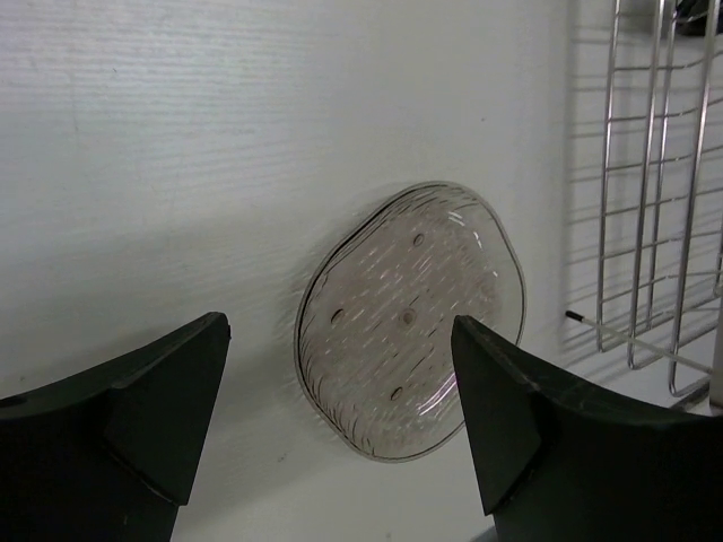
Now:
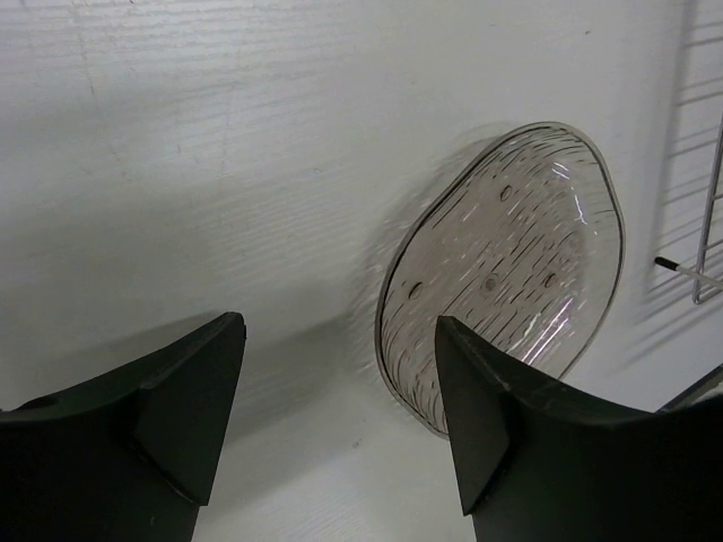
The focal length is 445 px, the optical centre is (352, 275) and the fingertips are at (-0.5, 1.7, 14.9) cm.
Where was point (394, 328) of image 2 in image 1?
[315, 349]
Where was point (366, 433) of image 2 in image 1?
[291, 448]
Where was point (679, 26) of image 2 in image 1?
[563, 121]
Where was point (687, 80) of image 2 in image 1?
[575, 163]
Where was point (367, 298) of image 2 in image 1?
[292, 320]
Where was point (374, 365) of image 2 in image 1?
[296, 383]
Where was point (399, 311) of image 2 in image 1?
[320, 334]
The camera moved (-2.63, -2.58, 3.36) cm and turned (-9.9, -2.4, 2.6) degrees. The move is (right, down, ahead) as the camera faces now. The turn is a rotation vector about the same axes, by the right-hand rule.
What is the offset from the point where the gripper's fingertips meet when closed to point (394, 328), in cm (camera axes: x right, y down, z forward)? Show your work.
Match in image 1: (315, 349)
Lens distortion: small
With the camera's turn undone = (315, 349) rotated by (9.9, 2.4, -2.6) degrees = (336, 273)
Shift in x = 336 - 394 = -58 px
Pixels from centre = 336 - 352 = -16 px
Depth = (focal length · move right - pixels from centre · move ahead) / shift = (445 · (-2.63) - (-16) · 3.36) / (-58) = (-1170.35 - (-53.76)) / (-58) = -1116.59 / (-58) = 19.3 cm
Right of the camera = (x - centre x) · depth / focal length = (394 - 352) · 19.3 / 445 = 1.8 cm
Down from the camera = (y - centre y) · depth / focal length = (328 - 275) · 19.3 / 445 = 2.3 cm
From the fingertips = (right, down, depth) - fingertips = (1.8, 2.3, 19.3) - (-0.5, 1.7, 14.9) = (2.3, 0.6, 4.4) cm
Between the fingers? no
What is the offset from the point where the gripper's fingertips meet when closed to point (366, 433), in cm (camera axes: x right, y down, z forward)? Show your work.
Match in image 1: (291, 448)
Lens distortion: small
With the camera's turn undone = (291, 448) rotated by (9.9, 2.4, -2.6) degrees = (318, 366)
Shift in y = 366 - 433 = -67 px
Pixels from centre = 366 - 275 = 91 px
Depth = (focal length · move down - pixels from centre · move ahead) / shift = (445 · (-2.58) - 91 · 3.36) / (-67) = (-1148.1 - 305.76) / (-67) = -1453.86 / (-67) = 21.7 cm
Right of the camera = (x - centre x) · depth / focal length = (366 - 352) · 21.7 / 445 = 0.7 cm
Down from the camera = (y - centre y) · depth / focal length = (433 - 275) · 21.7 / 445 = 7.7 cm
From the fingertips = (right, down, depth) - fingertips = (0.7, 7.7, 21.7) - (-0.5, 1.7, 14.9) = (1.2, 6.0, 6.8) cm
Between the fingers? no
